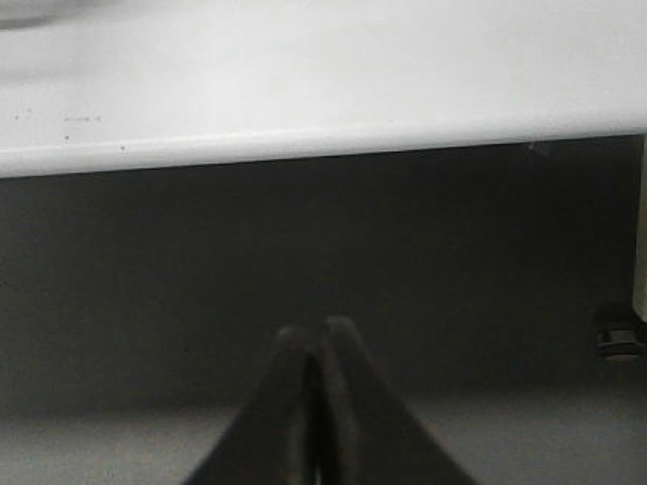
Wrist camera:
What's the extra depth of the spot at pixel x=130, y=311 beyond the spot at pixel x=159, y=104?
0.749 metres

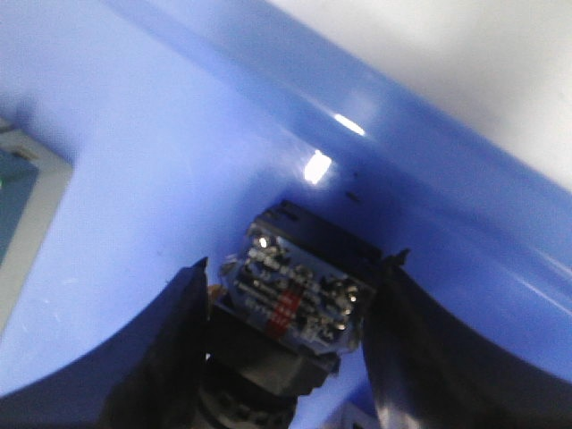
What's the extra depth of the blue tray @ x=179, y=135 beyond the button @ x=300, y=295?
0.032 metres

